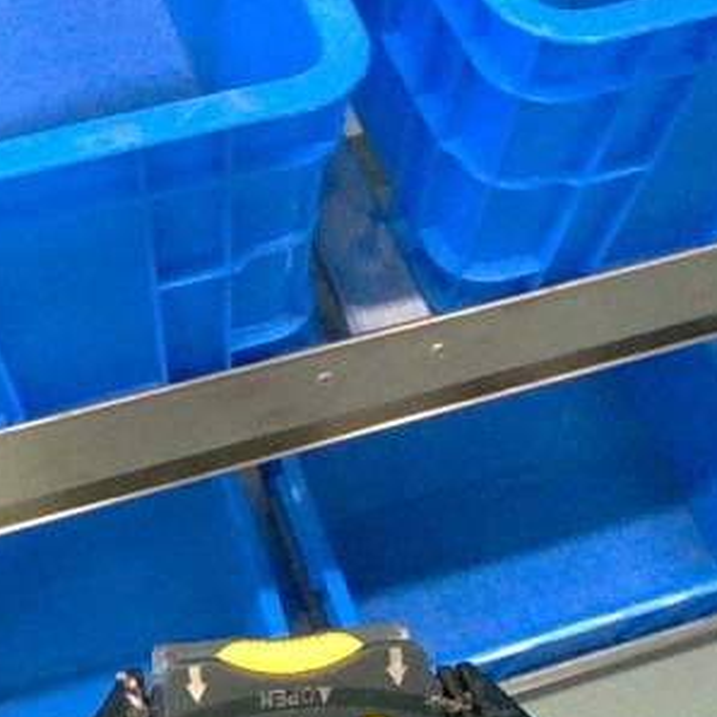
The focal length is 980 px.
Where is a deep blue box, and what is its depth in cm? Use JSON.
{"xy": [463, 556], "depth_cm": 93.8}
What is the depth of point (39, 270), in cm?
33.4
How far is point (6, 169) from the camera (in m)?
0.284
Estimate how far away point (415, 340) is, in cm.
43.9
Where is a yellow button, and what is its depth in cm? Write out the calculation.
Position in the image: (306, 653)
Opposite edges: (227, 662), (359, 648)
Apparent span = sqrt((359 - 227)^2 + (662 - 648)^2) = 133 px
Physical span ≈ 1.2 cm
Distance = focal length * physical span / apparent span = 980 * 1.2 / 133 = 8.8 cm
